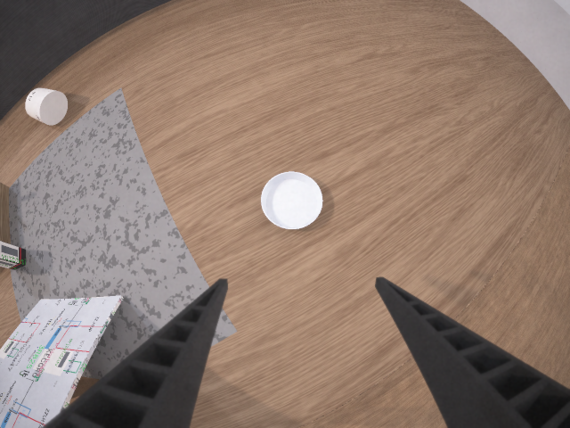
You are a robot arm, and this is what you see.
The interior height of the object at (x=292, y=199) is 0.9 cm.
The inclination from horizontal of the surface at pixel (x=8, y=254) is 90°.
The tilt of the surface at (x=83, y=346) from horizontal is 51°.
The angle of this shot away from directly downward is 18°.
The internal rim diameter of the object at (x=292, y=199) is 5.8 cm.
